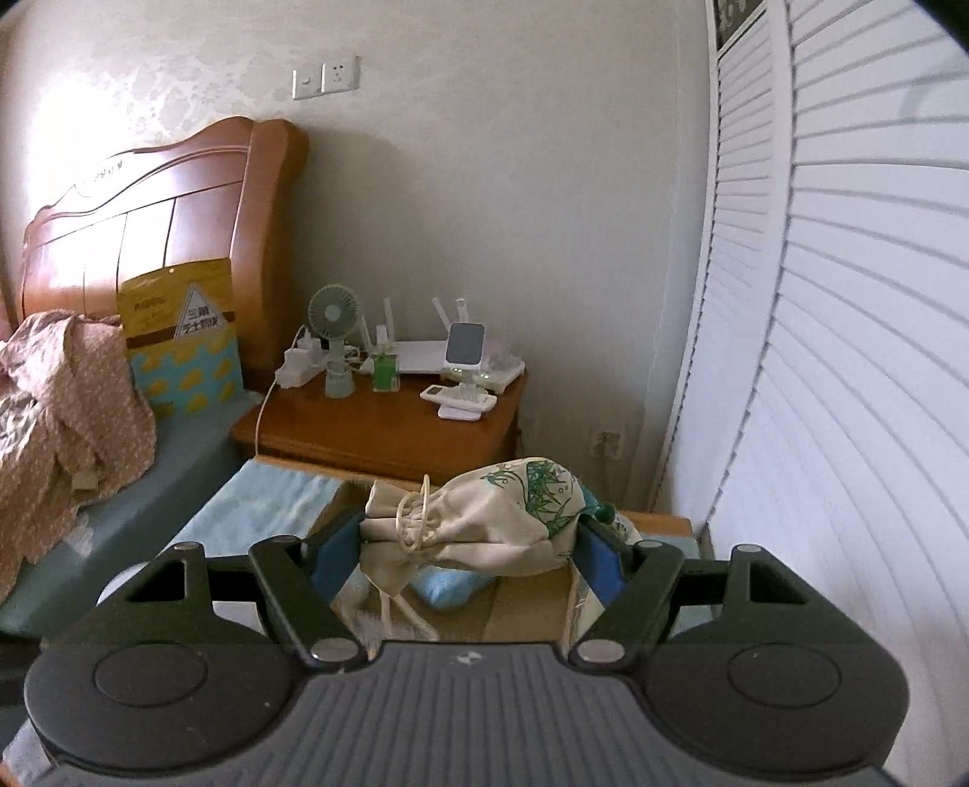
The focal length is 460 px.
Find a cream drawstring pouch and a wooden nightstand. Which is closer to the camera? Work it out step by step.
Cream drawstring pouch: pixel (509, 517), depth ≈ 11.6 cm
Wooden nightstand: pixel (395, 435), depth ≈ 72.9 cm
Depths: 11.6 < 72.9
Closer to the camera: cream drawstring pouch
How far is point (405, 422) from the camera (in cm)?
76.5
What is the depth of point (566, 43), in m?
0.651
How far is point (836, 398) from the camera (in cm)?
23.1
